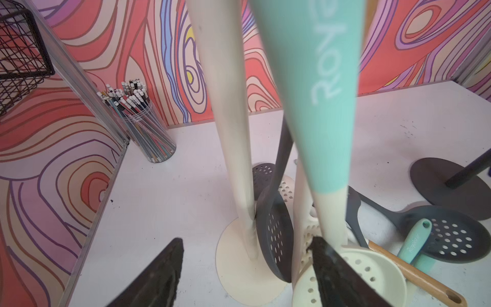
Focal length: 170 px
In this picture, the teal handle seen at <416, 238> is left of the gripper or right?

right

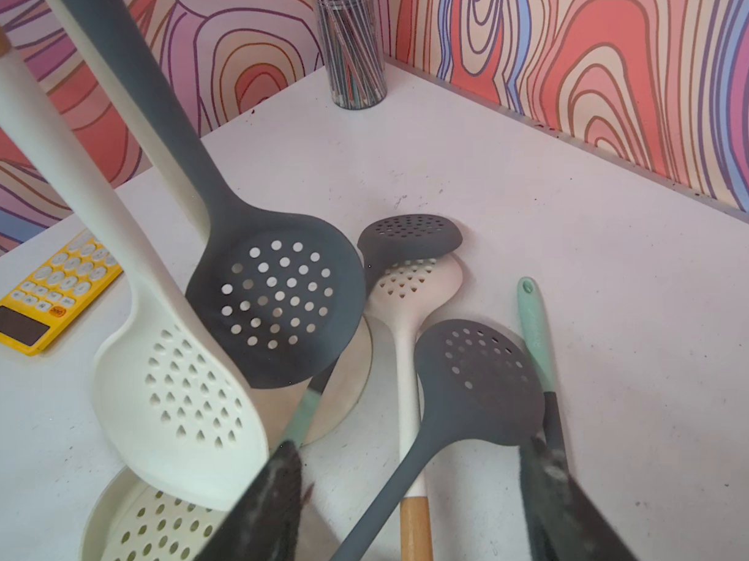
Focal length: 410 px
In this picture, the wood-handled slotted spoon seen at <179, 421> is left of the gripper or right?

left

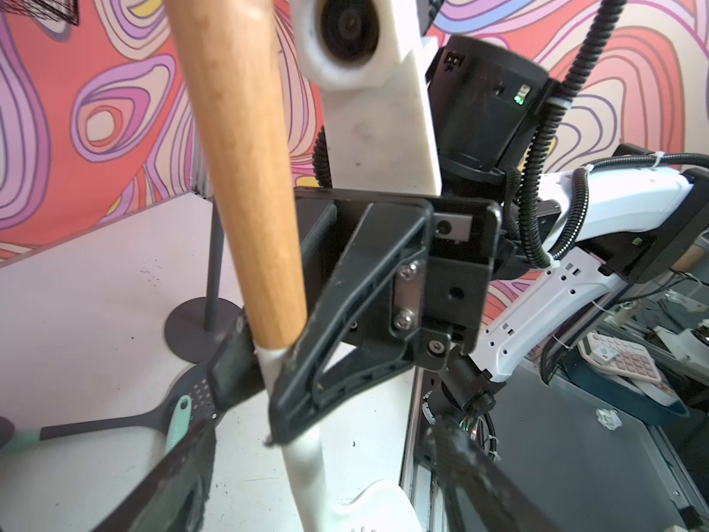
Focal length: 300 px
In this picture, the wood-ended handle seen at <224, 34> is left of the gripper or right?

left

